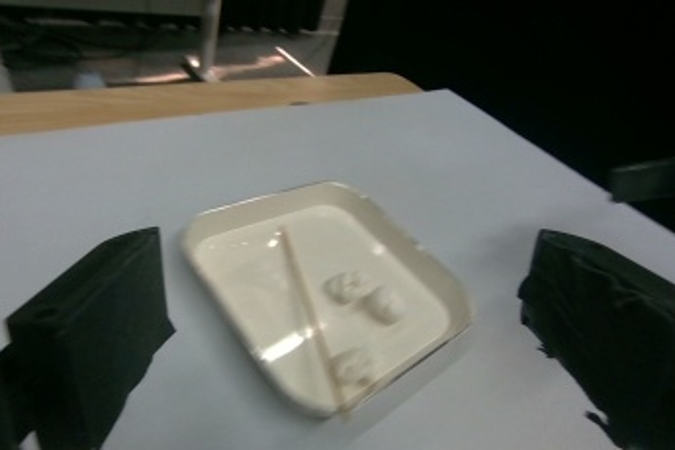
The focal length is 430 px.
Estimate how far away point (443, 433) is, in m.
0.222
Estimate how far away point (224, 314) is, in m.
0.230
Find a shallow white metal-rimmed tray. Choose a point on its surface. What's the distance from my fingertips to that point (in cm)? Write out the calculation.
Where the fingertips would meet: pixel (343, 259), depth ≈ 11.2 cm
Shallow white metal-rimmed tray: pixel (321, 218), depth ≈ 32.3 cm
Ahead = object depth - fingertip depth = 32.3 - 11.2 = 21.1 cm
Right of the fingertips ≈ 0.4 cm
Down from the fingertips ≈ -1.9 cm
Total distance = √(ahead² + right² + down²) = √(21.1² + 0.4² + (-1.9)²) = 21.2 cm
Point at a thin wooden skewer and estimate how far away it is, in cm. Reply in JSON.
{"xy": [323, 353], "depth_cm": 23.7}
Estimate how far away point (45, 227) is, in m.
0.253
